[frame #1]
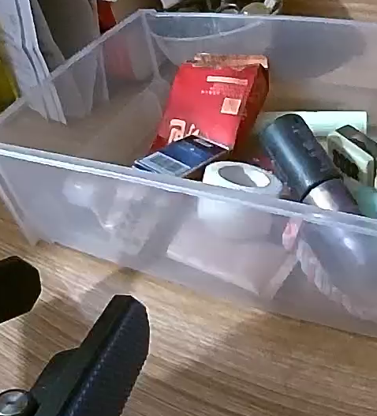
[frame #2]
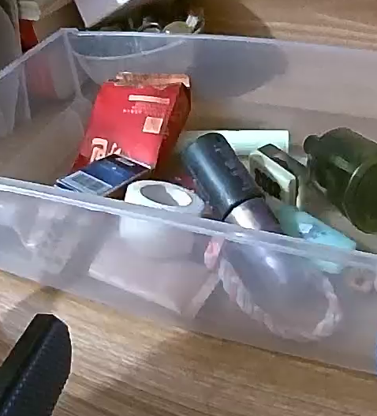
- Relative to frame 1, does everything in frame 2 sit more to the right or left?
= left
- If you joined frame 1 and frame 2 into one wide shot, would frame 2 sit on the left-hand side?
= no
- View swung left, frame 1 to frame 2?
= no
